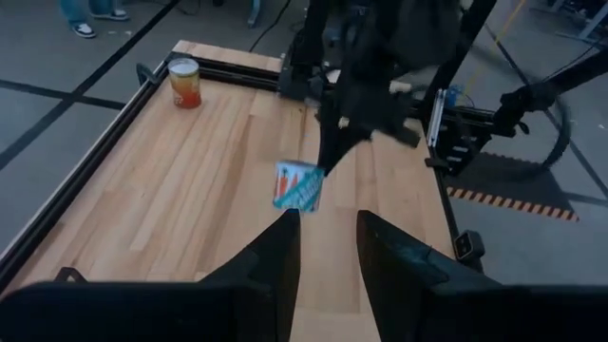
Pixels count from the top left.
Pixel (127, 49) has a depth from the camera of 2406 mm.
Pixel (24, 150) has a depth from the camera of 1635 mm.
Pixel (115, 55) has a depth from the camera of 2334 mm.
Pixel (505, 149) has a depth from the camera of 2365 mm.
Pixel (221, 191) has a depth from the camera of 617 mm.
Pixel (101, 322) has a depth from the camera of 36 mm.
